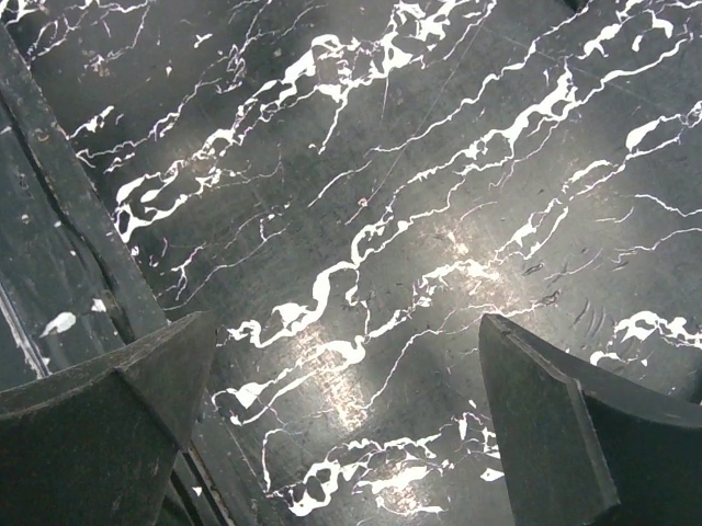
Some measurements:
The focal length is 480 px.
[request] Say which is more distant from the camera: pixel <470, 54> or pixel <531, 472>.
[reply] Pixel <470, 54>.
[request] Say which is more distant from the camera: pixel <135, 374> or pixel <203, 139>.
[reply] Pixel <203, 139>.
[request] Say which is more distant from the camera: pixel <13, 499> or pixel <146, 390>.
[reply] Pixel <146, 390>.
